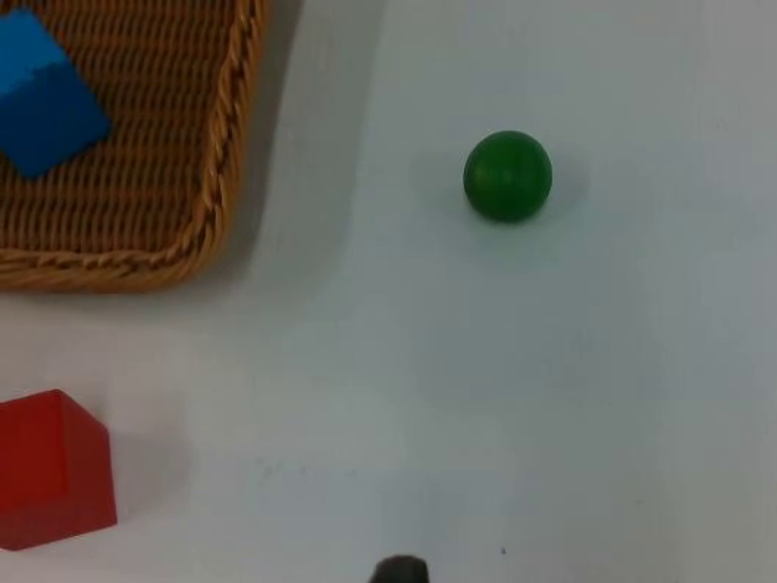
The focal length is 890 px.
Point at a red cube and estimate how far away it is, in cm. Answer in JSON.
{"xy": [56, 488], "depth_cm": 35.7}
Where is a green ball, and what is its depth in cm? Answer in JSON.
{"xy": [507, 175], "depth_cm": 42.9}
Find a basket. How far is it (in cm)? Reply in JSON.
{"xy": [128, 216], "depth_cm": 45.2}
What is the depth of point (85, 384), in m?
0.43
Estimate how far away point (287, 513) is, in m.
0.40
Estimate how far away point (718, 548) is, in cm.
39.0
